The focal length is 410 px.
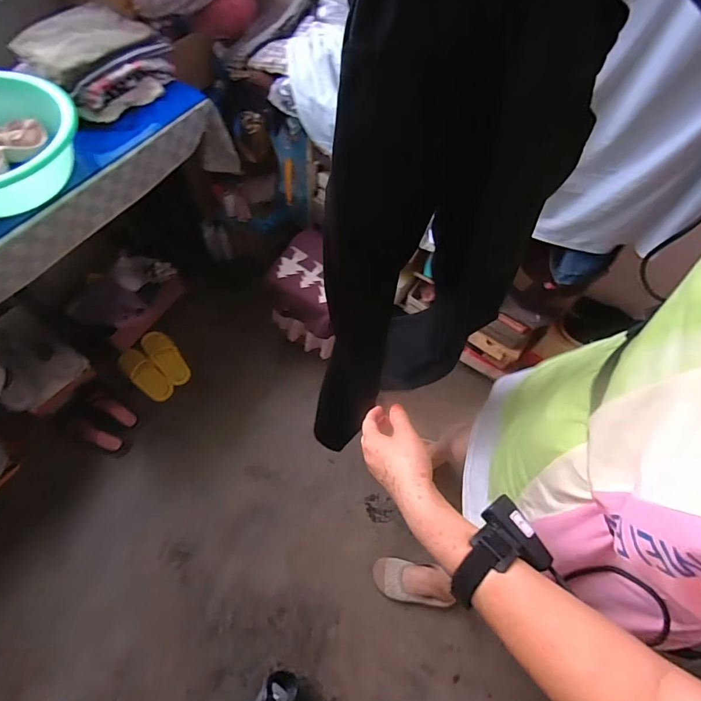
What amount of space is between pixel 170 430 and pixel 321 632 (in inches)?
29.06

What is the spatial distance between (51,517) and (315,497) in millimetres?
755

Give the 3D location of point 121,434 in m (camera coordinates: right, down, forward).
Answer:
(-0.727, 0.264, 1.305)

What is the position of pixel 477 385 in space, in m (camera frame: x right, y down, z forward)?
(0.451, 0.124, 1.469)

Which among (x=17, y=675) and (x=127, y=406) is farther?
(x=127, y=406)

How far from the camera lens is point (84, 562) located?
116.4 cm

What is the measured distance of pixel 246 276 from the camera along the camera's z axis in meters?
1.58

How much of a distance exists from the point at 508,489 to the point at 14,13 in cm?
154.6

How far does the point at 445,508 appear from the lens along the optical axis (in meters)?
0.40

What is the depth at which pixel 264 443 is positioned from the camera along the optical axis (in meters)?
1.34

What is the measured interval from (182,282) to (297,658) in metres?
1.21

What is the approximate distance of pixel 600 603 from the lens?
1.524ft

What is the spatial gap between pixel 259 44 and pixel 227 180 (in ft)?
1.31

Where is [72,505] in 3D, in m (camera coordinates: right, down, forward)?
(-0.817, 0.453, 1.217)

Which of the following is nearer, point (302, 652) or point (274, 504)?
point (302, 652)

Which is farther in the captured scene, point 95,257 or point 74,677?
point 95,257

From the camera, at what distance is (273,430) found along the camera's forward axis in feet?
4.46

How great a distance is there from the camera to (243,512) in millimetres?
1261

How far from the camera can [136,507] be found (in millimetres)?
1242

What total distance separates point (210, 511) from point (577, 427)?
113.3cm

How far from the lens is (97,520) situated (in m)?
1.21
